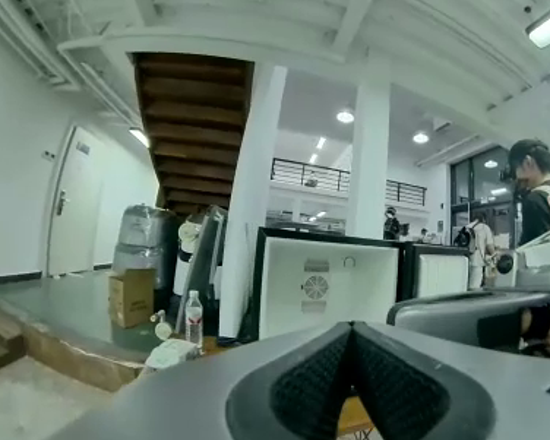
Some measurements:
Between the spot at pixel (157, 170) and the spot at pixel (477, 114), the greater distance from the camera belongs to the spot at pixel (157, 170).
The spot at pixel (261, 32) sits 1.55 m from the camera.
Seen from the camera, of the spot at pixel (208, 97) and the spot at pixel (240, 218) the further one is the spot at pixel (208, 97).
The spot at pixel (261, 32) and the spot at pixel (474, 78) sit about 2.02 m from each other.
Looking through the camera, the spot at pixel (209, 217) is about 1.51 m away.
The camera sees the spot at pixel (474, 78) at a depth of 1.32 m.
Measured in 3D, the distance from the spot at pixel (208, 97) to the spot at pixel (240, 218) is 1.53 m.
